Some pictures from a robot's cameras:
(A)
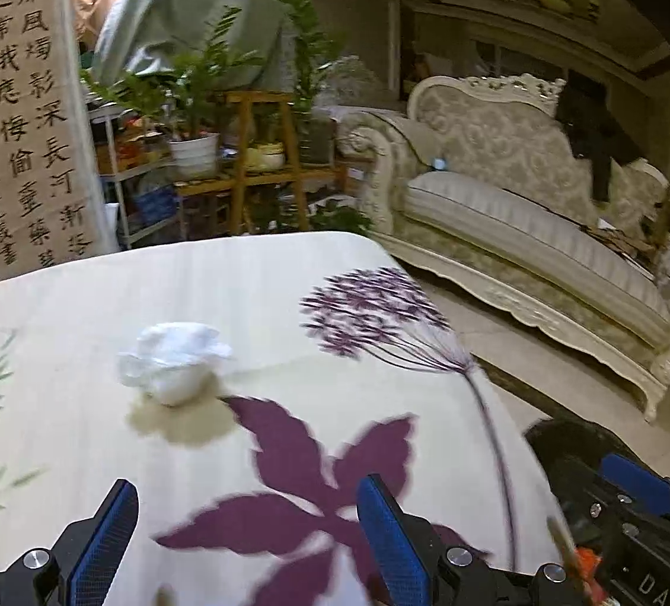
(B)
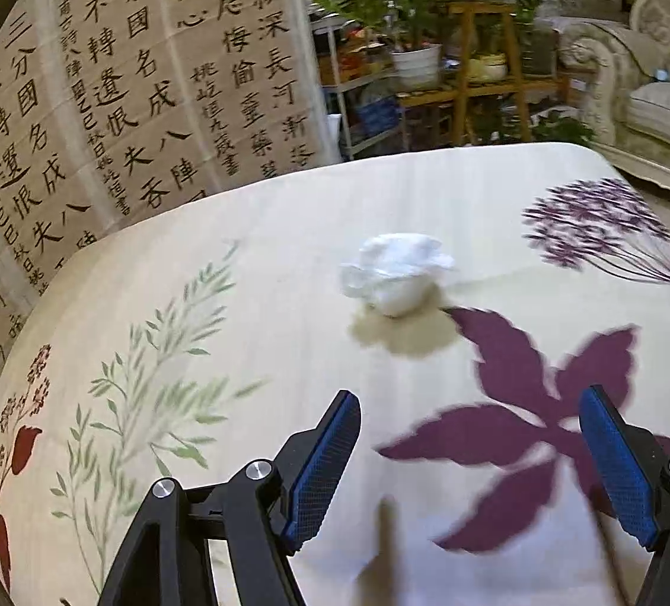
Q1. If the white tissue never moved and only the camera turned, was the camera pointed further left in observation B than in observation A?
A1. Yes.

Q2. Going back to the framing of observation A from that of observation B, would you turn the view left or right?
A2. Right.

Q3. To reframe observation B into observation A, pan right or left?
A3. Right.

